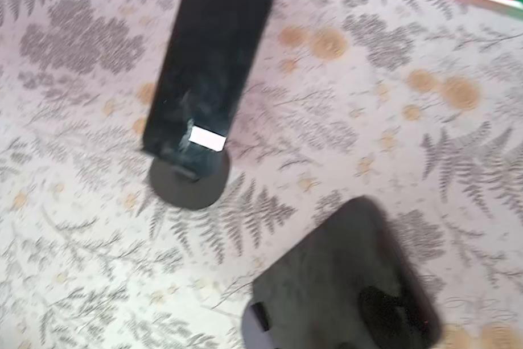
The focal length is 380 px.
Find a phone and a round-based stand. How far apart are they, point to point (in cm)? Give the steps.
Phone: pixel (224, 9), depth: about 29.5 cm
Round-based stand: pixel (186, 192), depth: about 39.2 cm
Offset across the image: about 13.0 cm
Depth offset = 39.2 - 29.5 = 9.7 cm
Straight-line distance = sqrt(offset across the image^2 + depth offset^2) = sqrt(13.0^2 + 9.7^2) = 16.2 cm
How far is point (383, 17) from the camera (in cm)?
44.4
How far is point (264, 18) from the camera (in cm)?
28.9
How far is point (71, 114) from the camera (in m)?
0.432
